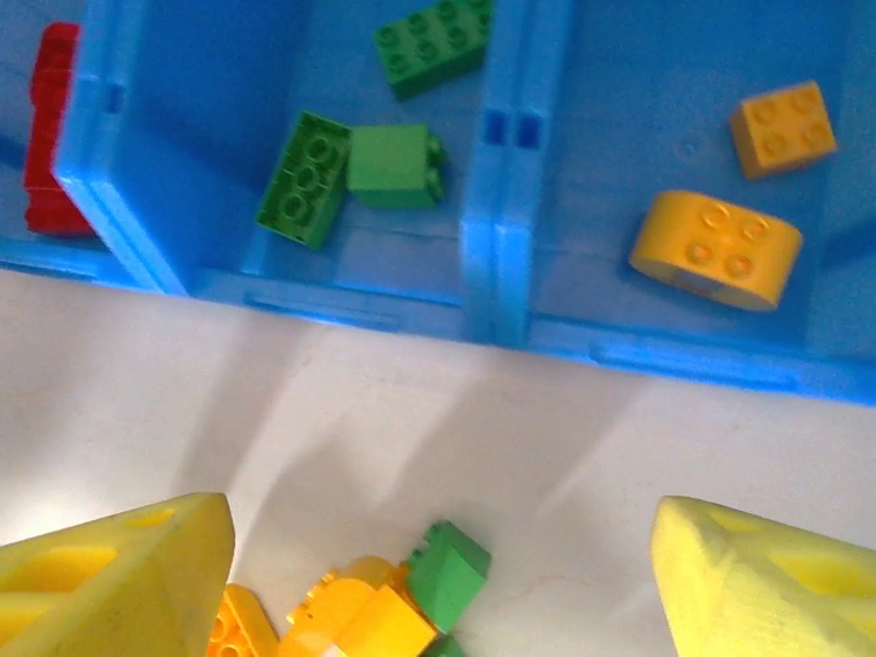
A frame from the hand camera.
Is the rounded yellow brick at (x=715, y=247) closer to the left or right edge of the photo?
Right.
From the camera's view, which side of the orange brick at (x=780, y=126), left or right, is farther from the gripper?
Right.
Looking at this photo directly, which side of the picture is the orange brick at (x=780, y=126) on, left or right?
Right.
